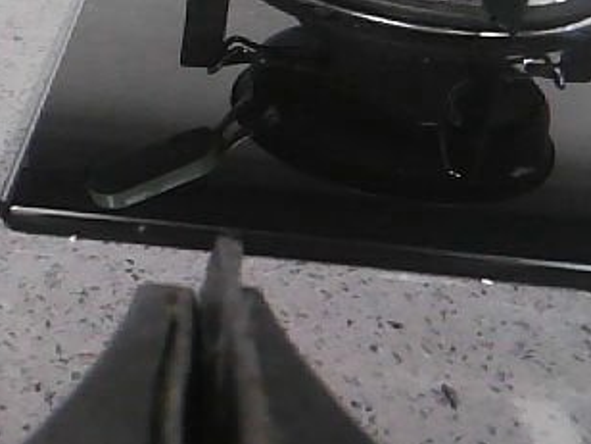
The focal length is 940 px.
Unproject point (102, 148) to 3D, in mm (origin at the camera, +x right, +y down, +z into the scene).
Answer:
(-56, -21, 269)

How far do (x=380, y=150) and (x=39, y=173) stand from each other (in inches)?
4.13

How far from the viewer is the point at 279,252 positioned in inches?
9.79

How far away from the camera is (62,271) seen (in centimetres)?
22.6

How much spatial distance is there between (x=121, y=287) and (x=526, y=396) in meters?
0.10

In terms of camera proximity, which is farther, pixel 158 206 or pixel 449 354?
pixel 158 206

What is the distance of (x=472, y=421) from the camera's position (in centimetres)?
20.8

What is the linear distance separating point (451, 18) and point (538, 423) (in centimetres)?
20.5

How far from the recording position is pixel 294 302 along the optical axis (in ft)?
0.76

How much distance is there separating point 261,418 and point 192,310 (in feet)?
0.10

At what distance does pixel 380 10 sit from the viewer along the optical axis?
1.228 feet

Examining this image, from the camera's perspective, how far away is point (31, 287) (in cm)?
21.9

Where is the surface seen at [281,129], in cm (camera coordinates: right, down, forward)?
(-0.4, -2.9, 29.5)

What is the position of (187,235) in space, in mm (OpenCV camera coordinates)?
(-28, 4, 243)

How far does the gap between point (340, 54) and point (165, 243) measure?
14.0cm

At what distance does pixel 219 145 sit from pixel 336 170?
0.117 ft

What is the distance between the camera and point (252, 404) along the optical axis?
8.4 cm

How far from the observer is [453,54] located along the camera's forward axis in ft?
1.20

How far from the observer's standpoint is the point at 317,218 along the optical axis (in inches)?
10.11
